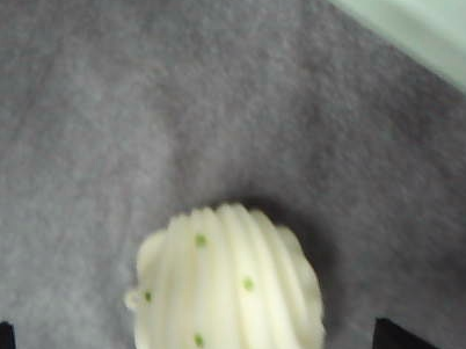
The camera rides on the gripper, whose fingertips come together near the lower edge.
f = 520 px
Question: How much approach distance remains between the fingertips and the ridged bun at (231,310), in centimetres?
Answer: About 1.2 centimetres

